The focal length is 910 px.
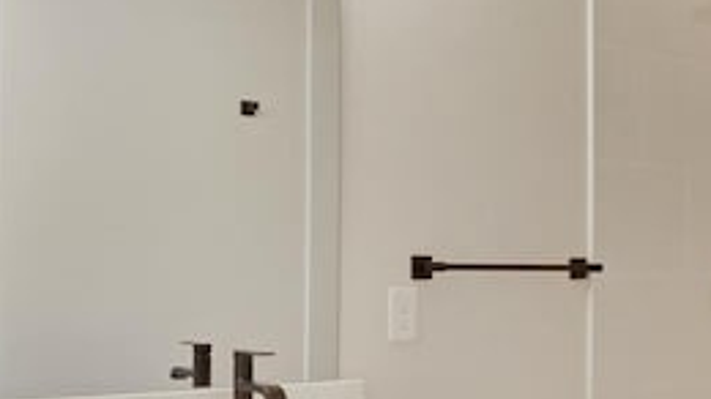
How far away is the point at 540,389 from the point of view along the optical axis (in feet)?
7.60

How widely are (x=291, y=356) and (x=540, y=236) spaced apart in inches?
30.1

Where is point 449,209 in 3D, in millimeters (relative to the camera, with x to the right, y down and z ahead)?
(202, 25, 2165)

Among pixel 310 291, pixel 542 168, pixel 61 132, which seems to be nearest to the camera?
pixel 61 132

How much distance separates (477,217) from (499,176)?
12 centimetres

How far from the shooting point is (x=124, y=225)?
1.69 meters

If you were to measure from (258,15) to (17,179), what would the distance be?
62 centimetres

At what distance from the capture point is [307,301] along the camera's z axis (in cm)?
191

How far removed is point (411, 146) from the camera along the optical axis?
2.11 metres

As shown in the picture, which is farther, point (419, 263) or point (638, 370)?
point (638, 370)

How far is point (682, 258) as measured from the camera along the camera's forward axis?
8.69 feet

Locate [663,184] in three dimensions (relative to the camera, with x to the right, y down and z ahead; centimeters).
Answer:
(78, -3, 260)

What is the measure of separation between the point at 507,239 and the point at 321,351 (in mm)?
591

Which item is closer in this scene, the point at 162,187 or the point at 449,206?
the point at 162,187

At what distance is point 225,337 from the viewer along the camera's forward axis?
5.93 feet

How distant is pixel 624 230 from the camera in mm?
2510

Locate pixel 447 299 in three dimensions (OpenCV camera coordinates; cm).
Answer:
(20, 23, 215)

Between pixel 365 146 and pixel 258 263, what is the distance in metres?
0.37

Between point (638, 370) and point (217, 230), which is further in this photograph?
point (638, 370)

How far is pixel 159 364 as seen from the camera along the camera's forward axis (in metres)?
1.71

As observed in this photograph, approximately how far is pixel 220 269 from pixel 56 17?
1.90 feet

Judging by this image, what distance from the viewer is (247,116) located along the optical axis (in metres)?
1.88

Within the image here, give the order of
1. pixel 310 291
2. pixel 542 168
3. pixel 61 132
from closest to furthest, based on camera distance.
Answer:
pixel 61 132
pixel 310 291
pixel 542 168
